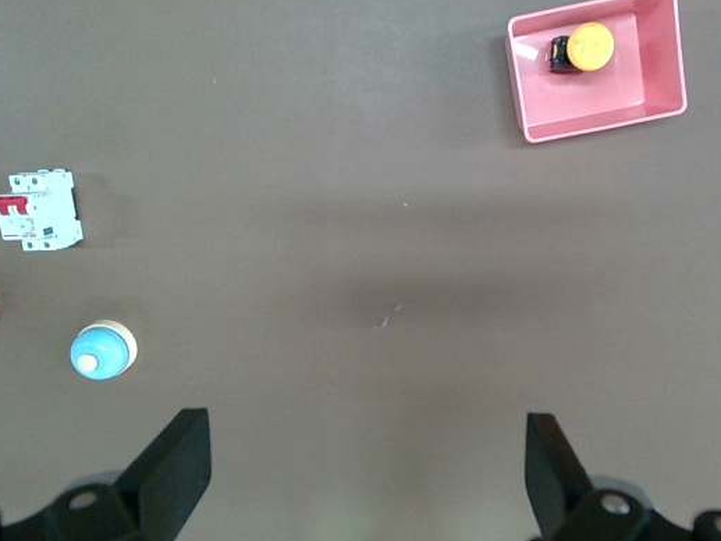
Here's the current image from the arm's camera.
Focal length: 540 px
Gripper-to-yellow button seen at (590,45) alignment offset, please.
A) 16.7 centimeters to the left, then 18.1 centimeters up
B) 16.7 centimeters to the left, then 18.1 centimeters down
C) 16.7 centimeters to the right, then 18.1 centimeters down
D) 16.7 centimeters to the right, then 18.1 centimeters up
D)
L/R offset to the pink box seen at (607,123) from the tips?
A) 19.9 centimeters to the left
B) 19.9 centimeters to the right
B)
Tell me the along-axis distance from the gripper's tips to the yellow button seen at (590,45).
A) 20.4 centimeters
B) 31.0 centimeters
B)
